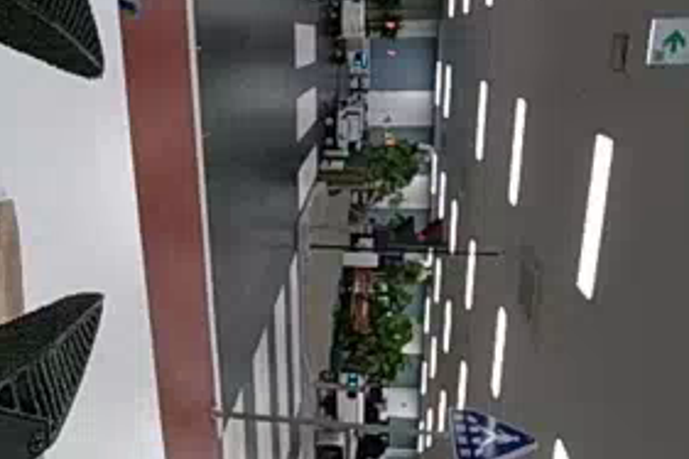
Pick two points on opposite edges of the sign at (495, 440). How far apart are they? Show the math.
Real size ≈ 46.3 cm
Opposite edges: (454, 440), (533, 440)
Apparent size = 533 - 454 = 79 px
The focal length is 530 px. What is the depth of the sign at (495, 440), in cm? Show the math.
Distance from the camera = focal length × real size / apparent size = 530 × 46.3 / 79 = 310.6 cm
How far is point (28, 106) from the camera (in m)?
0.393
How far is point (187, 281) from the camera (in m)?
3.201
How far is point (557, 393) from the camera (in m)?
4.752
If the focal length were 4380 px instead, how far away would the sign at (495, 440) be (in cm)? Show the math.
Distance from the camera = focal length × real size / apparent size = 4380 × 46.3 / 79 = 2567.0 cm
